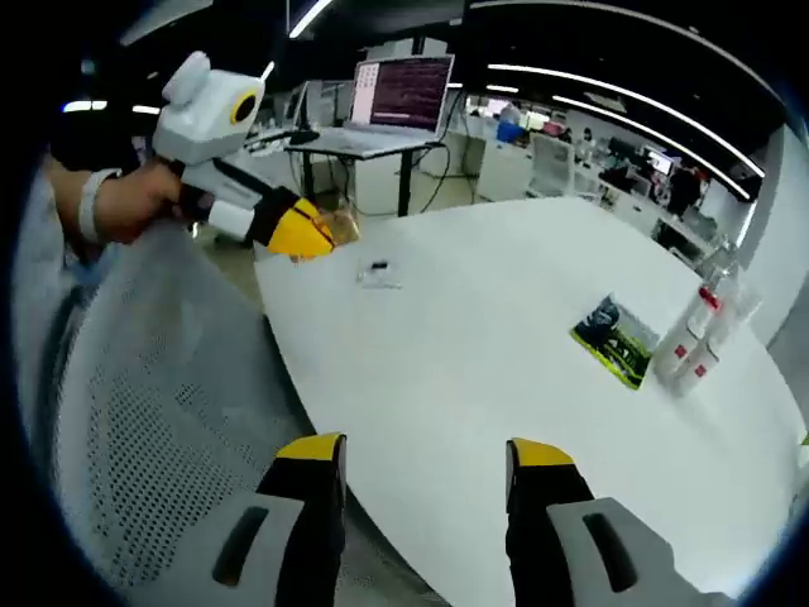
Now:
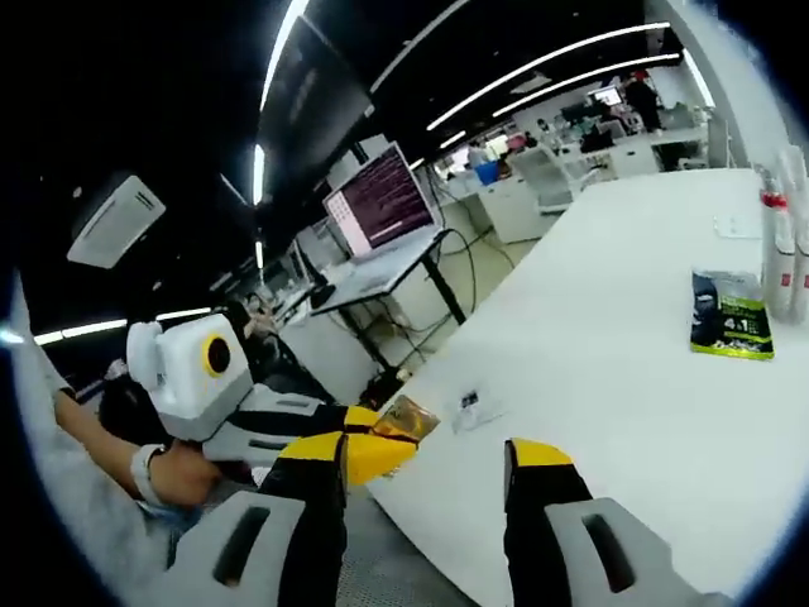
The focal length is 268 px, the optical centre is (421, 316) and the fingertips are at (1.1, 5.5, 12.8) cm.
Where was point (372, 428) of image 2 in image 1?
[312, 218]
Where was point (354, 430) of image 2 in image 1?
[300, 213]
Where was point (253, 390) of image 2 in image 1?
[239, 153]
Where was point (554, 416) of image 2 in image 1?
[434, 316]
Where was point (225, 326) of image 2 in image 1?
[261, 92]
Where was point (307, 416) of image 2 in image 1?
[271, 188]
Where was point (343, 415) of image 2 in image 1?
[295, 200]
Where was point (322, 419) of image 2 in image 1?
[281, 195]
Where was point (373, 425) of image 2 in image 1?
[314, 217]
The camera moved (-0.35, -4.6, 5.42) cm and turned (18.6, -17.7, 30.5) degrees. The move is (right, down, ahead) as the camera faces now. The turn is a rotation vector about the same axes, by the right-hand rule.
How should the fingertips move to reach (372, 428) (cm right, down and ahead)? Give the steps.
Match in image 1: (312, 218)
Lens distortion: too large to triangulate
Depth ≈ 14.6 cm
Right of the camera ≈ -2.9 cm
Down from the camera ≈ 6.5 cm
From the fingertips = (right, down, depth) - fingertips = (-2.9, 6.5, 14.6) - (1.1, 5.5, 12.8) = (-4.0, 1.0, 1.8) cm
Would the fingertips close on that exact spot? no
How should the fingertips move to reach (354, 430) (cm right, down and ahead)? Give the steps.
Match in image 1: (300, 213)
Lens distortion: too large to triangulate
Depth ≈ 15.3 cm
Right of the camera ≈ -4.2 cm
Down from the camera ≈ 7.1 cm
From the fingertips = (right, down, depth) - fingertips = (-4.2, 7.1, 15.3) - (1.1, 5.5, 12.8) = (-5.3, 1.6, 2.5) cm
Would the fingertips close on that exact spot? no
